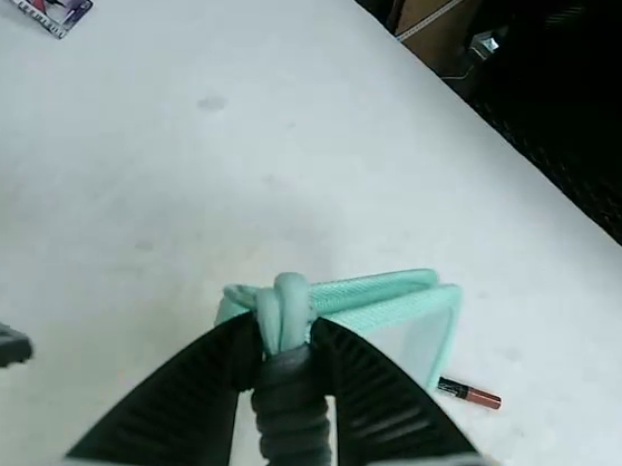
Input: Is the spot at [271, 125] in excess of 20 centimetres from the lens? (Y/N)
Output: Y
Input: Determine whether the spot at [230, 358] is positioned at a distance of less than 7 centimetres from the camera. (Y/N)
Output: N
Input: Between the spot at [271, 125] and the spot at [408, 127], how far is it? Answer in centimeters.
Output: 12.5
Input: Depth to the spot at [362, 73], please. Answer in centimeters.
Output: 47.7
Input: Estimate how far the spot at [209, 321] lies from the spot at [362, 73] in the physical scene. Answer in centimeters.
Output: 27.9
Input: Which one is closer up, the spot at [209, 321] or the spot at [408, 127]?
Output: spot at [209, 321]
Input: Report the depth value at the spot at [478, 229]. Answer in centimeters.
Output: 42.0
